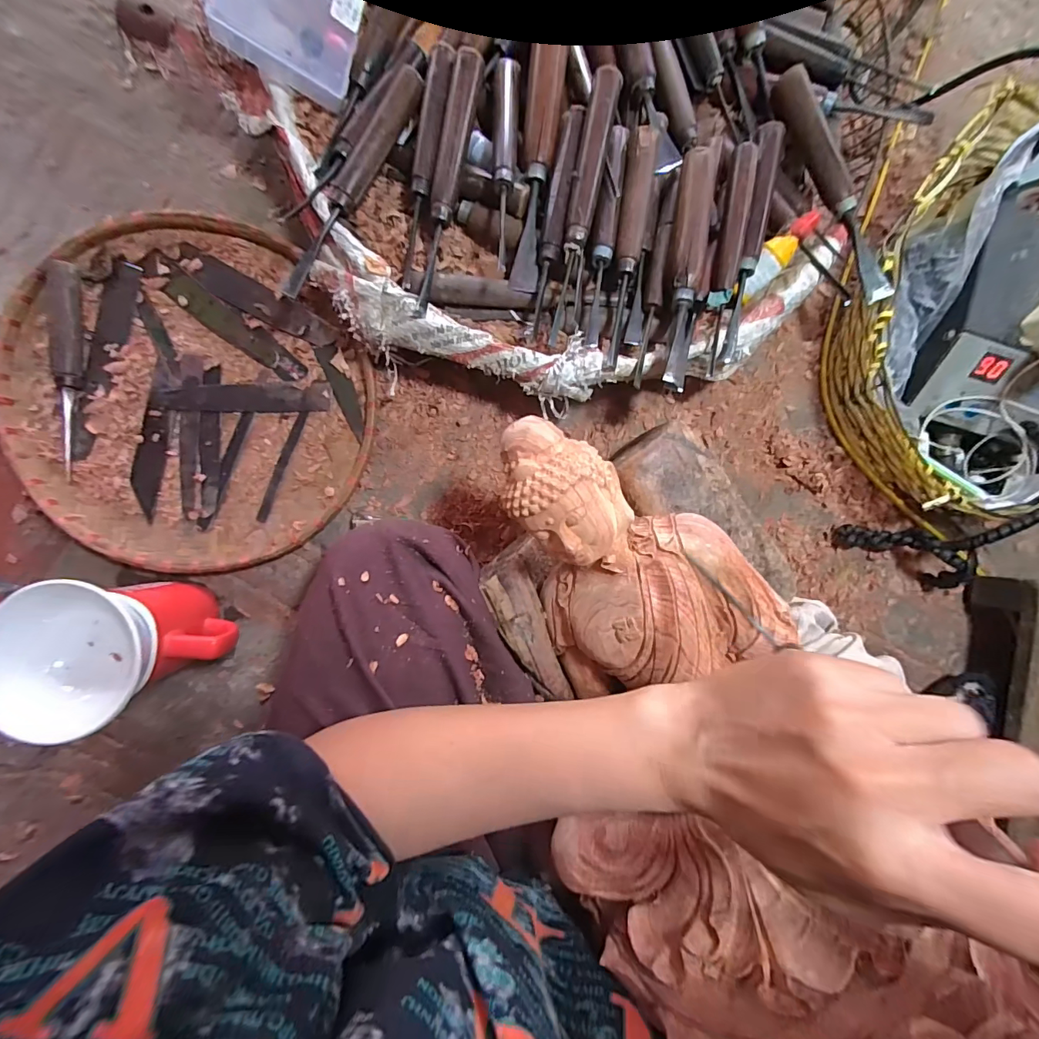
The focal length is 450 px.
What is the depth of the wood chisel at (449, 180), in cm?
33.5
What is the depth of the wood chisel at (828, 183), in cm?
36.0
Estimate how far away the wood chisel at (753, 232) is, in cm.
35.8
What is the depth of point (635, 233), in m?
0.340
